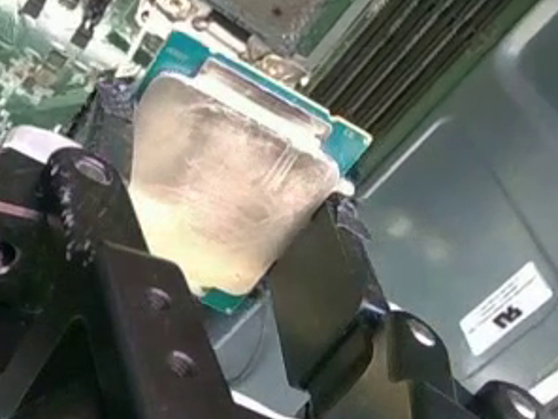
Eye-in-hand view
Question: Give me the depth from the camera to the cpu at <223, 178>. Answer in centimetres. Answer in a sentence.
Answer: Looking through the camera, the cpu at <223, 178> is about 14.5 centimetres away.

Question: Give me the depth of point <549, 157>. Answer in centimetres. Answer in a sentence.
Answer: Looking through the camera, point <549, 157> is about 25.7 centimetres away.

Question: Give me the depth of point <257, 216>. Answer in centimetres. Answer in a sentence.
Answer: Looking through the camera, point <257, 216> is about 15.1 centimetres away.

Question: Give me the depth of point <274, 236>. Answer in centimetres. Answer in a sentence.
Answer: Looking through the camera, point <274, 236> is about 15.4 centimetres away.

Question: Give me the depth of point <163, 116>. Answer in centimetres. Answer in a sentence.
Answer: Looking through the camera, point <163, 116> is about 13.7 centimetres away.

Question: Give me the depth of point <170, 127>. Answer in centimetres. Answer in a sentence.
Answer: Looking through the camera, point <170, 127> is about 13.8 centimetres away.

